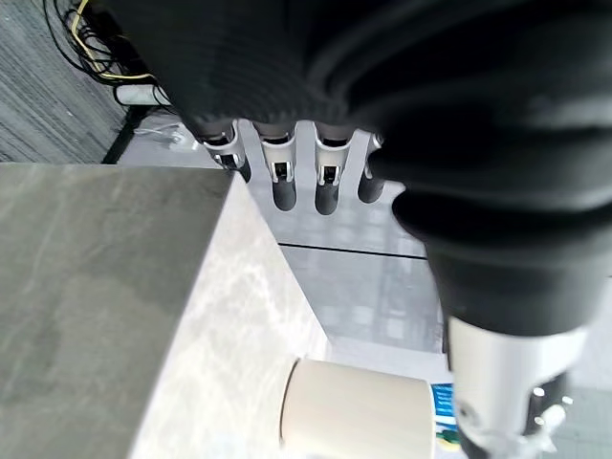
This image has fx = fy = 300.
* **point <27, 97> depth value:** 683 millimetres
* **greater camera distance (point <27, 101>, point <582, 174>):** point <27, 101>
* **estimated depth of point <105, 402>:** 81 millimetres
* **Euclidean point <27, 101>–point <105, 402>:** 927 millimetres
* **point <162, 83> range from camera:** 64 millimetres
